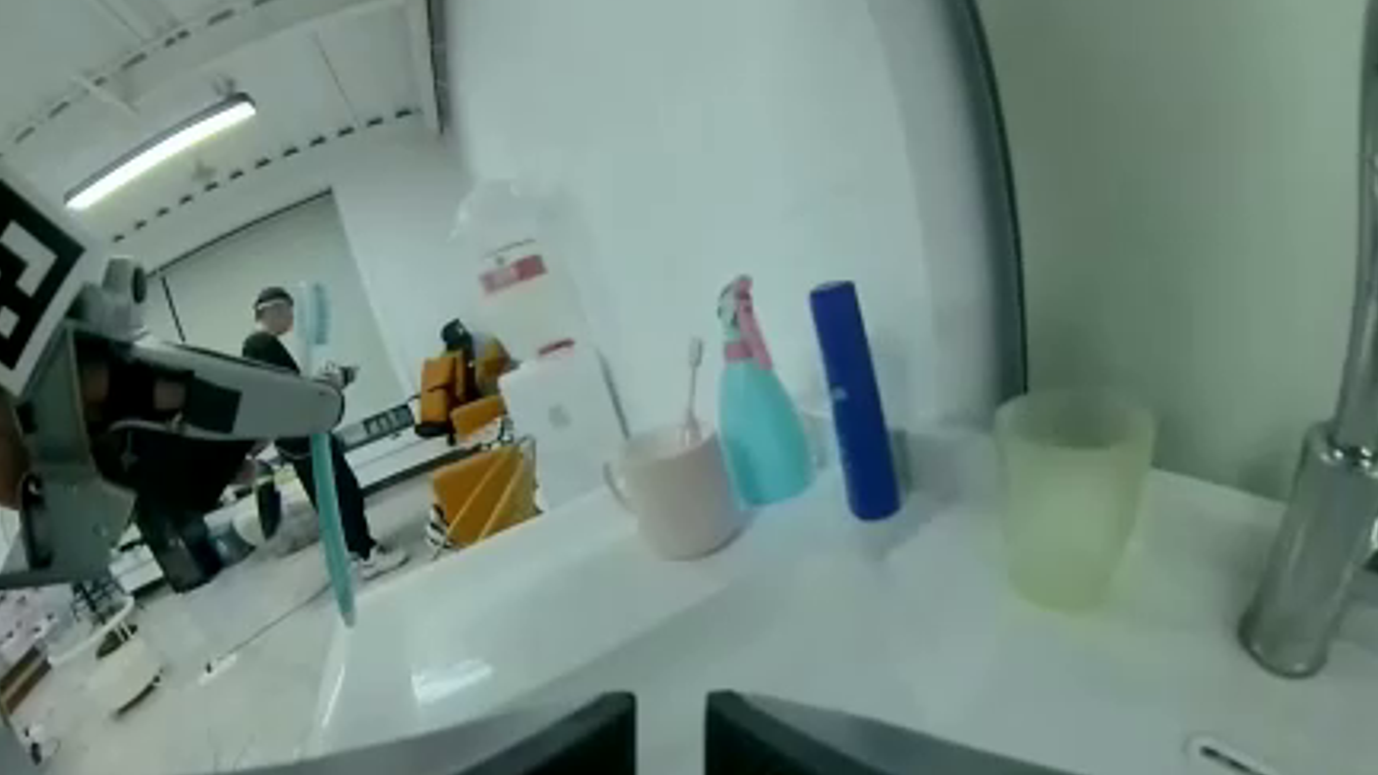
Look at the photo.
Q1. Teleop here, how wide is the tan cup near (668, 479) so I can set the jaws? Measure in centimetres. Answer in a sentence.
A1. The physical width of the tan cup near (668, 479) comes out to 8.4 cm.

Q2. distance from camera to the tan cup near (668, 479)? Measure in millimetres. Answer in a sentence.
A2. The tan cup near (668, 479) appears at a camera distance of 358 mm.

